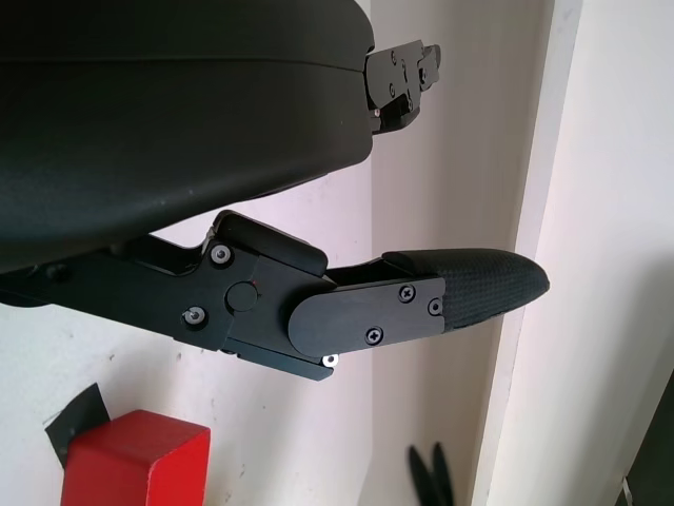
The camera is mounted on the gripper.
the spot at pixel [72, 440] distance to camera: 186 mm
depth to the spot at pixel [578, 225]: 544 mm
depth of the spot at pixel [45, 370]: 170 mm
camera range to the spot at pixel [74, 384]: 184 mm
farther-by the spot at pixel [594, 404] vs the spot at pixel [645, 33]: 203 mm
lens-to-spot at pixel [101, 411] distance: 201 mm
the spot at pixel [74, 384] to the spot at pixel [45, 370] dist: 18 mm
